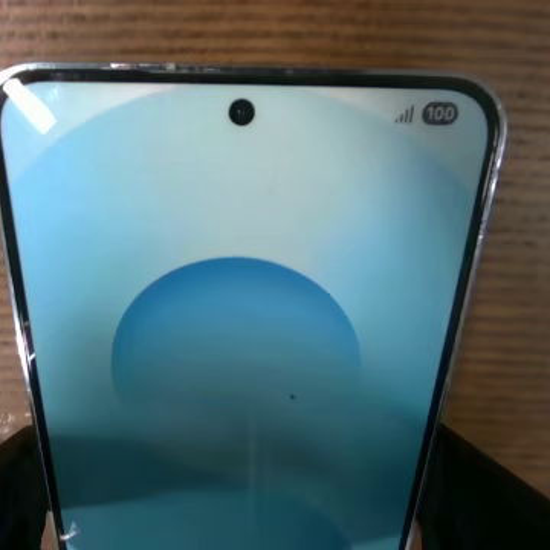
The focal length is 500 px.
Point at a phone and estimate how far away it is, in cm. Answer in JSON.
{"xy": [243, 207], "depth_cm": 7.2}
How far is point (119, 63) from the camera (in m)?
0.073
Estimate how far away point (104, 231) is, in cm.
7.3
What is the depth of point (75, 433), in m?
0.086
